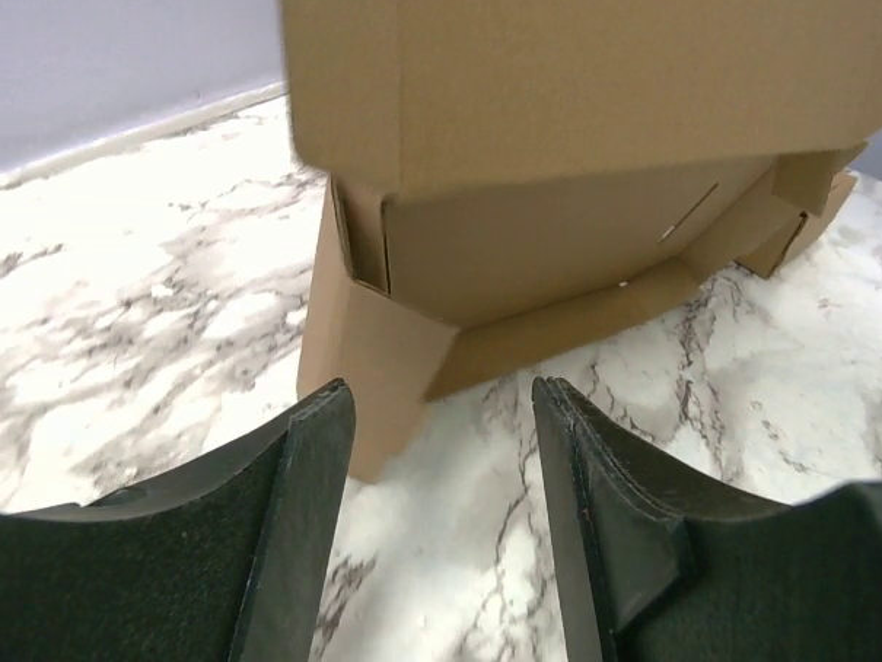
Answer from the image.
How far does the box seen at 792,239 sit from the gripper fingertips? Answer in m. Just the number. 0.304
